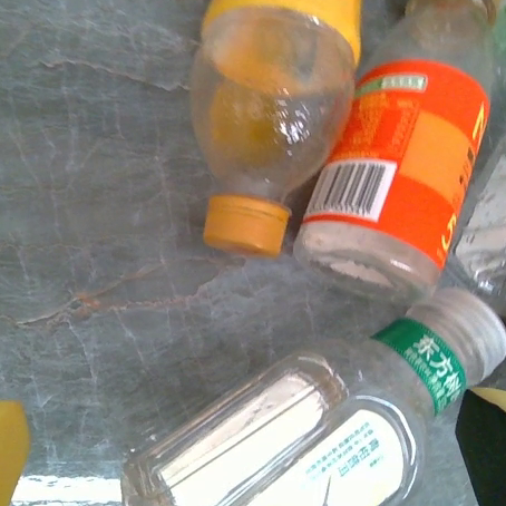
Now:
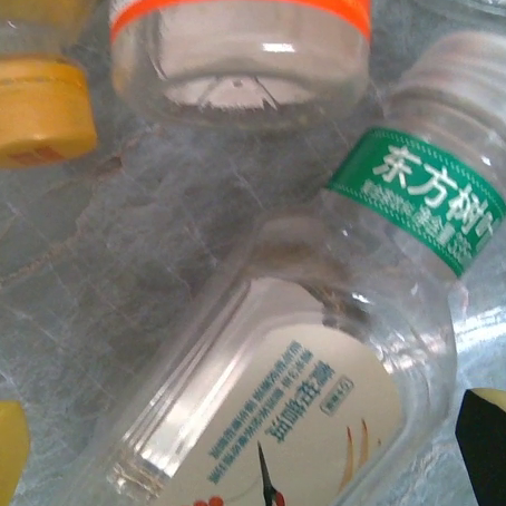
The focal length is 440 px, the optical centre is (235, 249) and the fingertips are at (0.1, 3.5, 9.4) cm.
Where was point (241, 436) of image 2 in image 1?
[323, 466]
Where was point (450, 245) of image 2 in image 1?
[440, 399]
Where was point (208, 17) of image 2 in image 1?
[382, 240]
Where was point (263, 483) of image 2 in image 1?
[324, 499]
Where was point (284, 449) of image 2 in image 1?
[340, 483]
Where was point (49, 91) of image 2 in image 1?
[271, 223]
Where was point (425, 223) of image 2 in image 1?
[433, 383]
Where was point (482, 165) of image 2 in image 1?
[463, 363]
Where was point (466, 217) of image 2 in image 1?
[450, 388]
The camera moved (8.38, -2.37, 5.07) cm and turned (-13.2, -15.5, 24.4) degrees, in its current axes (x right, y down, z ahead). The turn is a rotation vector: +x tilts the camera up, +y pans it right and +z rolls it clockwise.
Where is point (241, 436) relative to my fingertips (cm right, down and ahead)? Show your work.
Match in image 1: (323, 466)
Lens distortion: small
With the camera's turn undone = (323, 466) rotated by (13.2, 15.5, -24.4) degrees = (510, 289)
Disparity in x = 510 - 241 = 269 px
Pixels from centre = 510 - 235 = 275 px
Depth = (focal length × move right - pixels from centre × move ahead) / disparity = (440 × 8.38 - 275 × 5.07) / 269 = (3687.2 - 1394.25) / 269 = 2292.95 / 269 = 8.5 cm
Right of the camera = (x - centre x) × depth / focal length = (241 - 235) × 8.5 / 440 = 0.1 cm
Down from the camera = (y - centre y) × depth / focal length = (436 - 249) × 8.5 / 440 = 3.6 cm
Offset = (right, down, depth) - fingertips = (0.1, 3.6, 8.5) - (0.1, 3.5, 9.4) = (0.0, 0.1, -0.9) cm
If I closed now, would that point be between the fingertips? yes
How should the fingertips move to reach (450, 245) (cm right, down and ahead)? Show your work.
Match in image 1: (440, 399)
Lens distortion: small
With the camera's turn undone = (440, 399) rotated by (13.2, 15.5, -24.4) degrees = (630, 173)
Disparity in x = 630 - 450 = 180 px
Pixels from centre = 630 - 235 = 395 px
Depth = (focal length × move right - pixels from centre × move ahead) / disparity = (440 × 8.38 - 395 × 5.07) / 180 = (3687.2 - 2002.65) / 180 = 1684.55 / 180 = 9.4 cm
Right of the camera = (x - centre x) × depth / focal length = (450 - 235) × 9.4 / 440 = 4.6 cm
Down from the camera = (y - centre y) × depth / focal length = (245 - 249) × 9.4 / 440 = -0.1 cm
Offset = (right, down, depth) - fingertips = (4.6, -0.1, 9.4) - (0.1, 3.5, 9.4) = (4.5, -3.6, 0.0) cm
If I closed now, would that point be between the fingertips? no
